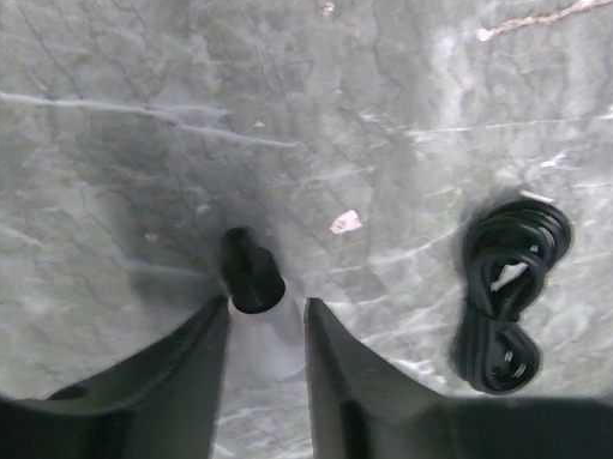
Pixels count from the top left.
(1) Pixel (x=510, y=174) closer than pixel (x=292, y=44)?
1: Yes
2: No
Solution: 2
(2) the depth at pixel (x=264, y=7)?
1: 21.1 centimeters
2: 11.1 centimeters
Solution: 2
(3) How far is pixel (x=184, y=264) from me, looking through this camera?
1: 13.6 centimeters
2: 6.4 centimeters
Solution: 1
